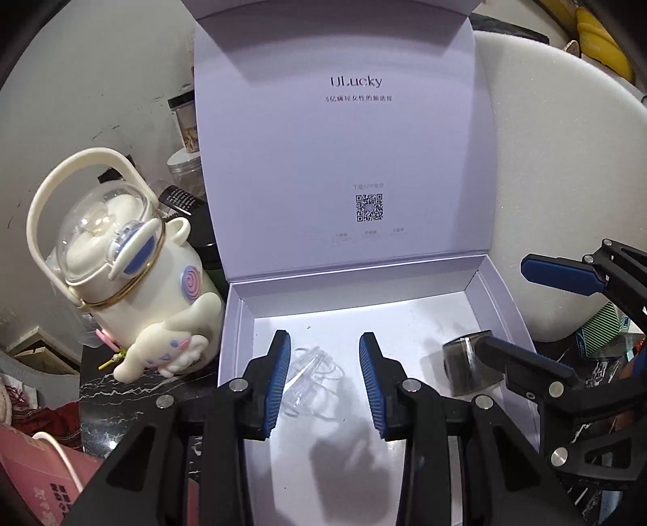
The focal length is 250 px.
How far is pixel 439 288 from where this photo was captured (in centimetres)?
21.5

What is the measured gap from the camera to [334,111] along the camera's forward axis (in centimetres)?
13.6

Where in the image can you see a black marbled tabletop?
[109,397]

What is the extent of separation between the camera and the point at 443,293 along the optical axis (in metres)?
0.224

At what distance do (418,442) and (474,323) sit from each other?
0.628ft

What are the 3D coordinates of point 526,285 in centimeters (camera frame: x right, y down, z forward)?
(17.7, 1.0, 16.3)

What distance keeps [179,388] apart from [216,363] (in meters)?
0.047

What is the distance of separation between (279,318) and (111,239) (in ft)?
0.521

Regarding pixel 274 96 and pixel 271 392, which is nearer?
pixel 271 392

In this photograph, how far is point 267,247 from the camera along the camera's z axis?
0.570 feet

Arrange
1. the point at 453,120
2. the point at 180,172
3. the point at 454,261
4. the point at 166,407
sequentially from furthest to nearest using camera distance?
the point at 180,172 > the point at 454,261 > the point at 453,120 > the point at 166,407

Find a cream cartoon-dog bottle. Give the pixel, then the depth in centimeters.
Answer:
[134,259], 9.9 centimeters

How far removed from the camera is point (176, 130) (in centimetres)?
25.7

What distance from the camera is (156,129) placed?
243 mm

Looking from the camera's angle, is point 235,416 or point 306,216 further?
point 306,216

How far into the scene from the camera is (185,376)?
194 mm

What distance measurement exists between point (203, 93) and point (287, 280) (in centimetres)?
15.5

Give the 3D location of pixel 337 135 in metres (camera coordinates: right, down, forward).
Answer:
(0.010, -0.089, 0.143)

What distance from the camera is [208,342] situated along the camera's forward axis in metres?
0.156
